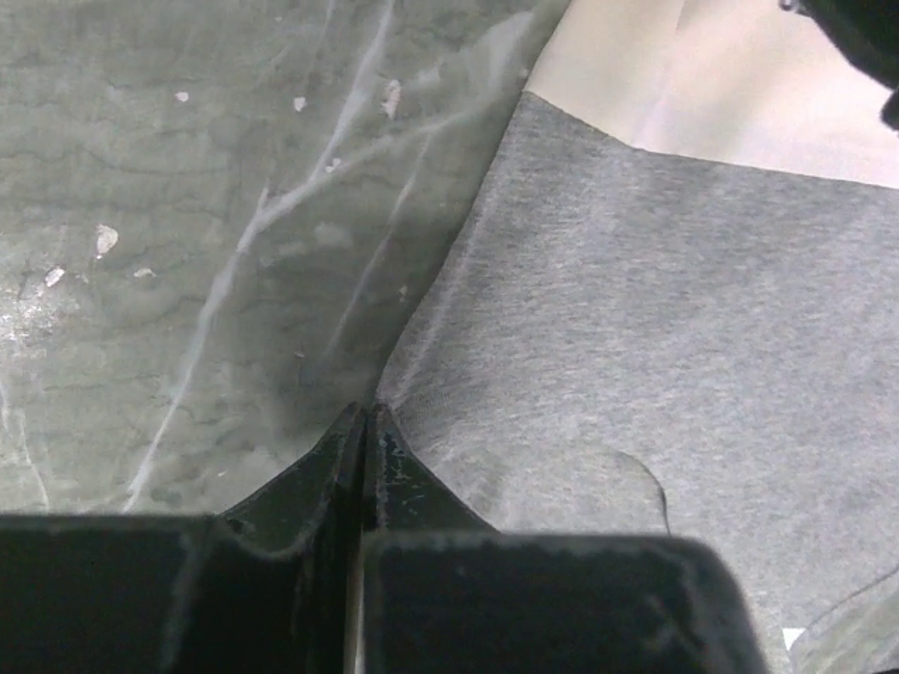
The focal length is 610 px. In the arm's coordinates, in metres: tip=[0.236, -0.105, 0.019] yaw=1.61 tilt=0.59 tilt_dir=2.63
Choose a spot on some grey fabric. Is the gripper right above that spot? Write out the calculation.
Grey fabric: pixel (694, 357)
Going straight down, the gripper lands at: (355, 392)
Offset right in the picture ≈ 0.111 m
Offset up in the picture ≈ -0.003 m
Picture right, in the arm's axes = (cos(yaw), sin(yaw)) = (cos(1.61), sin(1.61)) = (-0.039, 0.999)
Picture up, in the arm's axes = (-sin(yaw), cos(yaw)) = (-0.999, -0.039)
Move = offset right × picture right + offset up × picture up = 0.111 × (-0.039, 0.999) + (-0.003) × (-0.999, -0.039) = (-0.001, 0.111) m
New position = tip + move = (0.236, -0.105) + (-0.001, 0.111) = (0.235, 0.006) m
Distance to move = √((-0.001)² + 0.111²) = 0.111 m
Lined up (within 0.02 m)? 0.111 ≥ 0.02, so no
